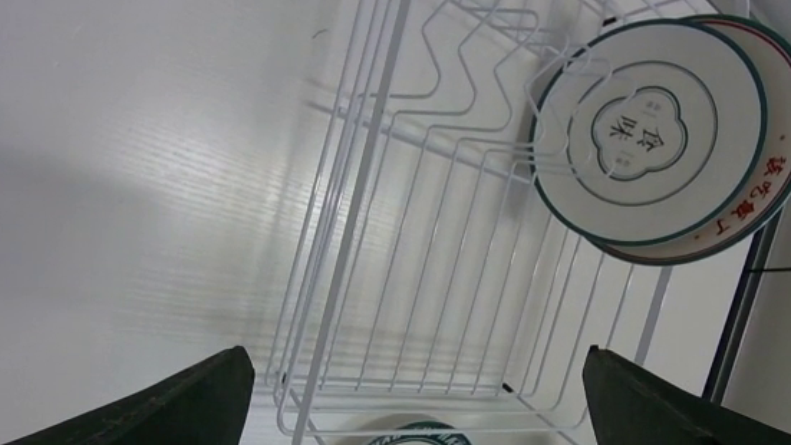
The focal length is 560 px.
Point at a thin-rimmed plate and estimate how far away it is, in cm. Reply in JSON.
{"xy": [651, 125], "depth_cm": 44.4}
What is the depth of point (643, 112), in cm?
44.7
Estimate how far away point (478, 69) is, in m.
0.45
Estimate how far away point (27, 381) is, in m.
0.32
